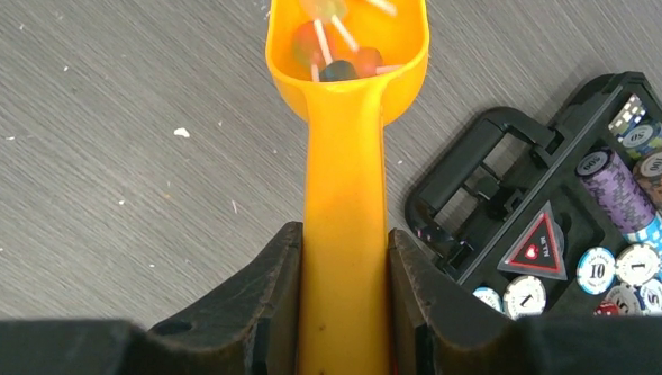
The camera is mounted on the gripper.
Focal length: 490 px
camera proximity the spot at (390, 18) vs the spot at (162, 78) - the spot at (390, 18)
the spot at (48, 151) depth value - 12.9 in
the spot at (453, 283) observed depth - 3.7 in
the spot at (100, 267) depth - 13.6 in
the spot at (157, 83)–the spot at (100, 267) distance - 5.2 in
